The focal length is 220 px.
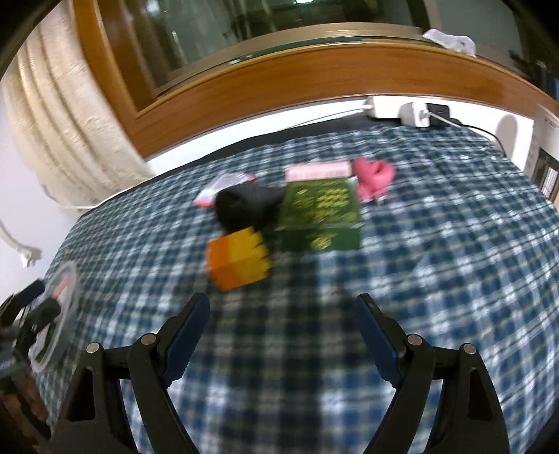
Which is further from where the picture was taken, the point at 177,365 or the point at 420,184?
the point at 420,184

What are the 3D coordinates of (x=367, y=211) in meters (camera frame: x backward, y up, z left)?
(-0.194, 0.024, -0.083)

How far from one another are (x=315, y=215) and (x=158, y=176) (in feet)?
1.486

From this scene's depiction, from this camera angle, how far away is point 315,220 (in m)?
0.160

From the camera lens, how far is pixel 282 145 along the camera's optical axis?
0.350 metres

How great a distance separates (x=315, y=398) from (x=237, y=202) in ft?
0.548

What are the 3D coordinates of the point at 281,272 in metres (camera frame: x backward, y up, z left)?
(-0.173, -0.029, -0.001)

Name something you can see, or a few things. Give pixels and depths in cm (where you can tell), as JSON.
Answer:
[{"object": "pink box", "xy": [318, 170], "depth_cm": 22.5}, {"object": "orange block", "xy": [239, 258], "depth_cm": 15.4}, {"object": "green box", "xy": [321, 212], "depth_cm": 16.4}, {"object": "red-and-white packet", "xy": [223, 185]}]

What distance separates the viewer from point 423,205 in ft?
0.582

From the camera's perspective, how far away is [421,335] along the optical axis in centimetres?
10.6

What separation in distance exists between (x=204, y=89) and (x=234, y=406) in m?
0.457

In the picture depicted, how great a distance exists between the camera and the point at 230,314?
0.158 metres

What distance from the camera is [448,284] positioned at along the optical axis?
0.120m

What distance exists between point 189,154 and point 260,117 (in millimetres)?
181

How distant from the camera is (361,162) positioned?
7.95 inches

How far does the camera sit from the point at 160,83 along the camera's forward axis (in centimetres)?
37.5

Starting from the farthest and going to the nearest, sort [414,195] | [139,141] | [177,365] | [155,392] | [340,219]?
[139,141] → [414,195] → [340,219] → [177,365] → [155,392]

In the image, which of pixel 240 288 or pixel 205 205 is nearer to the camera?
pixel 240 288
